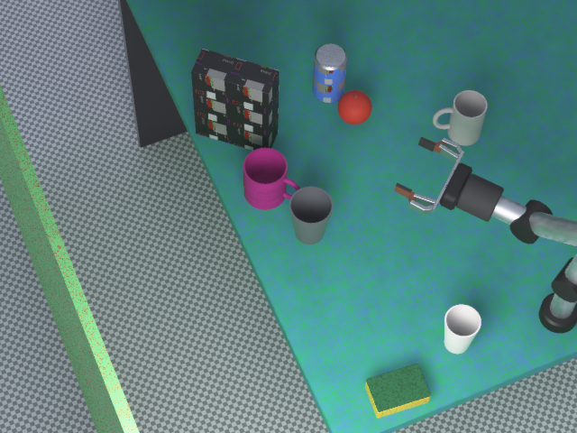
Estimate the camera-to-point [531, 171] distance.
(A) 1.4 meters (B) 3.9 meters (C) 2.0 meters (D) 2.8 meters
(D) 2.8 meters
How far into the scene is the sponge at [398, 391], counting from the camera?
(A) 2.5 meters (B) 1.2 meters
(A) 2.5 meters
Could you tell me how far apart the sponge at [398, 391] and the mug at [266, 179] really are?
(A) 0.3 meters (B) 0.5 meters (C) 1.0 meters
(B) 0.5 meters
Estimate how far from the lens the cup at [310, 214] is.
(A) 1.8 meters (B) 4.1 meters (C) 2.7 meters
(C) 2.7 meters
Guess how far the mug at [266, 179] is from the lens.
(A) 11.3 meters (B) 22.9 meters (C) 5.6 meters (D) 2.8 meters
(D) 2.8 meters
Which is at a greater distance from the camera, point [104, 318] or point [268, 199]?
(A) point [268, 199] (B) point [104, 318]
(B) point [104, 318]
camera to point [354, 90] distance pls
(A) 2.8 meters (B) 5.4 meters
(A) 2.8 meters
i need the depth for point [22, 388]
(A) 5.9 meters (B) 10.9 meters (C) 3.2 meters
(C) 3.2 meters
